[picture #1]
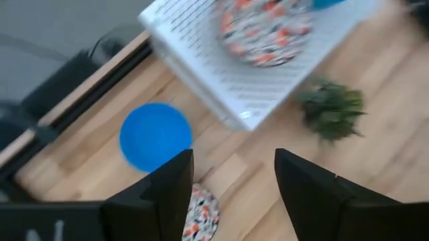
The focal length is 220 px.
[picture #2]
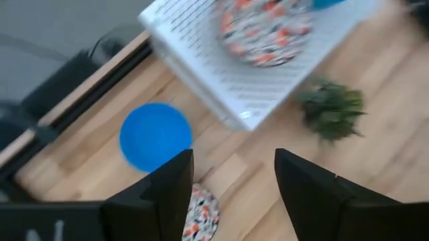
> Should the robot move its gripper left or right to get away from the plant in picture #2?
left
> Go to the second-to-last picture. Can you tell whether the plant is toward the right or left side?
right
